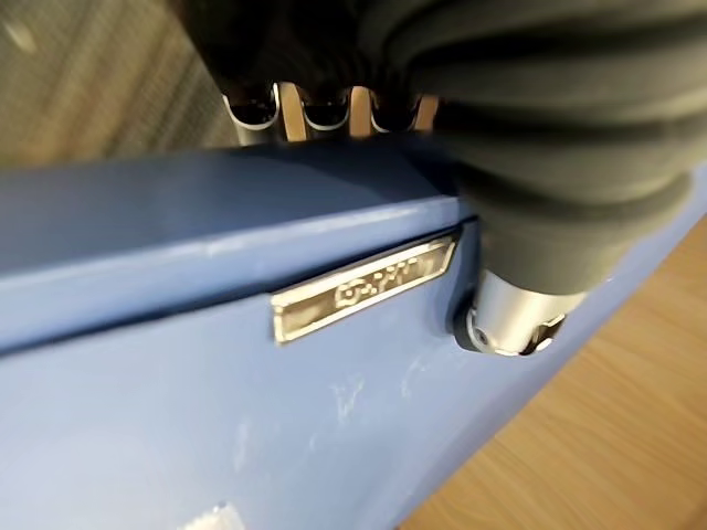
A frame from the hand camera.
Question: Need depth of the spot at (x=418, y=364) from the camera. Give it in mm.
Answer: Close to 107 millimeters.

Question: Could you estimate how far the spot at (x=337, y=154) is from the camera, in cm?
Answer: The spot at (x=337, y=154) sits about 8 centimeters away.

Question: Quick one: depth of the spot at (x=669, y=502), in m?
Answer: Depth: 0.45 meters.

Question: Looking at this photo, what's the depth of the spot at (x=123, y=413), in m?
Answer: Roughly 0.06 meters.

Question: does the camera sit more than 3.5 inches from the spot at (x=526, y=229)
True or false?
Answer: false

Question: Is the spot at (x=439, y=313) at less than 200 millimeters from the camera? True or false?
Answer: true

